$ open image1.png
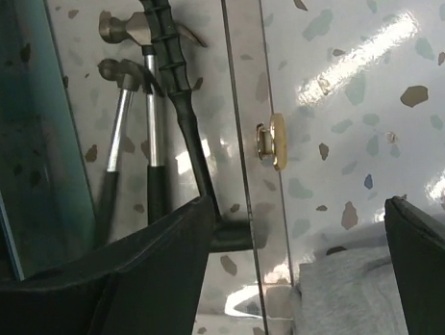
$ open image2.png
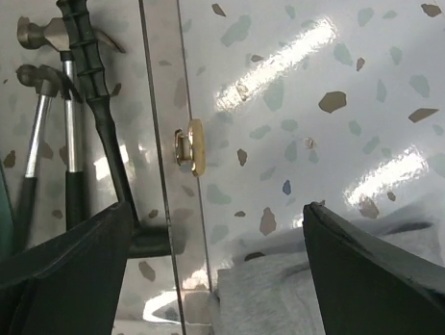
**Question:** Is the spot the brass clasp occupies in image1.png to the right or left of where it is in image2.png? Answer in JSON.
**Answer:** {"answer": "right"}

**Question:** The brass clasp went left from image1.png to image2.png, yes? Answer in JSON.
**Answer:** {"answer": "yes"}

